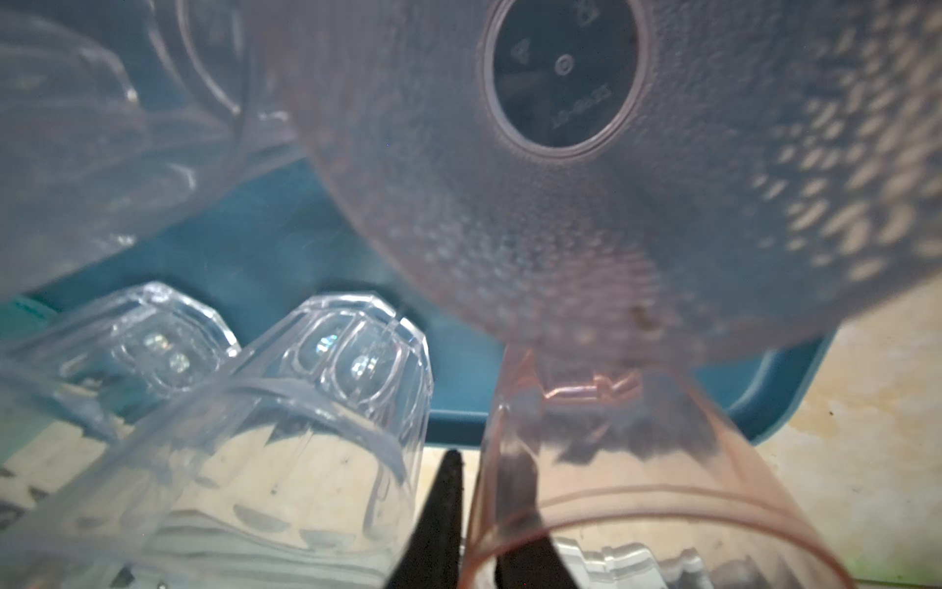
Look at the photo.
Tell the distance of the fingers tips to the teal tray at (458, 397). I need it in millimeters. 61 millimeters
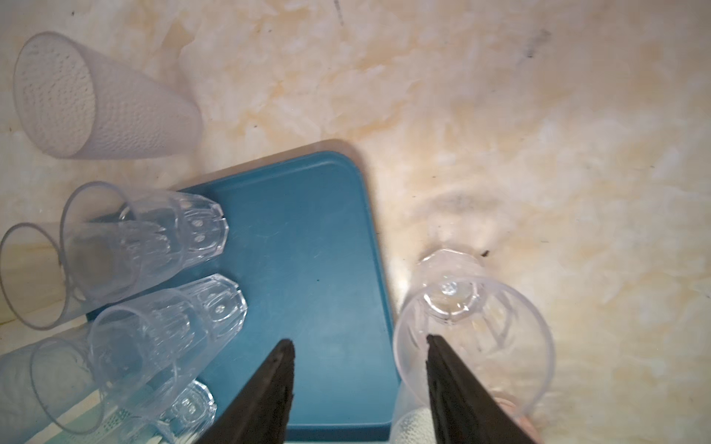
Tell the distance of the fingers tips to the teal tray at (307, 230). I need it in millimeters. 163 millimeters
